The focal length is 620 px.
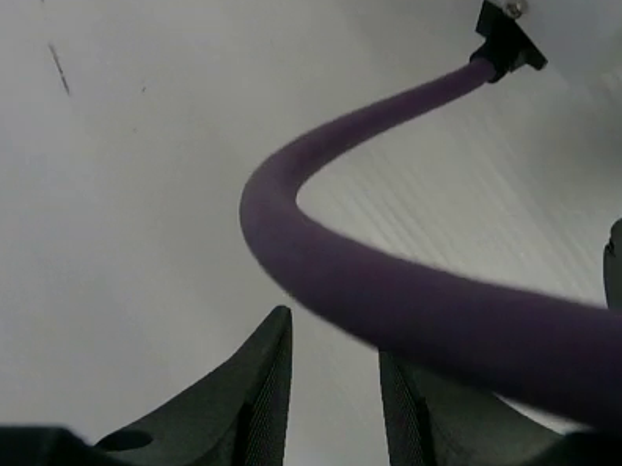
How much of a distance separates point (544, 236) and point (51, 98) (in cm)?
24.8

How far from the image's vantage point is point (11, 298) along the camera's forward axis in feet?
1.20

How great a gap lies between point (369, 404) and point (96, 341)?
158 millimetres

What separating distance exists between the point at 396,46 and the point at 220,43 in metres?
0.08

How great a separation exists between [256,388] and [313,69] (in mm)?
206

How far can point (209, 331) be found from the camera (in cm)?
33.3

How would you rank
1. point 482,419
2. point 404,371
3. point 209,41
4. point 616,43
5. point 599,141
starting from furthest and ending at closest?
point 209,41, point 599,141, point 616,43, point 404,371, point 482,419

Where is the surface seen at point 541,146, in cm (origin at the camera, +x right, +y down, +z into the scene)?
(9.7, -3.6, 25.7)

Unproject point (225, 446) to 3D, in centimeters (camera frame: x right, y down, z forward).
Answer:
(-0.9, 2.4, 6.9)

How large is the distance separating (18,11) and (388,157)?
195 mm

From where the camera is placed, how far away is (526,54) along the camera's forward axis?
173 mm

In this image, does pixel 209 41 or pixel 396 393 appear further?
pixel 209 41

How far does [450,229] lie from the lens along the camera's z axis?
0.914 feet

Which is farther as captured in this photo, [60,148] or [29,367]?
[29,367]

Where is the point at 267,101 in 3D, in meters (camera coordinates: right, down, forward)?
(-0.019, -0.060, 0.287)

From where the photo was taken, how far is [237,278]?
0.32 m

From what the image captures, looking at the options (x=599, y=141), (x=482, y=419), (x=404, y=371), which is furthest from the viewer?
(x=599, y=141)

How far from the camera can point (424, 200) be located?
278 mm

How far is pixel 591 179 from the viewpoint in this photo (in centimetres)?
25.4

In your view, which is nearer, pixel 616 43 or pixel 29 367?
pixel 616 43

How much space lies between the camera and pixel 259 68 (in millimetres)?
284

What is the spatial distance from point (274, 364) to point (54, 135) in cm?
26.1

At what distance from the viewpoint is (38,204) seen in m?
0.34
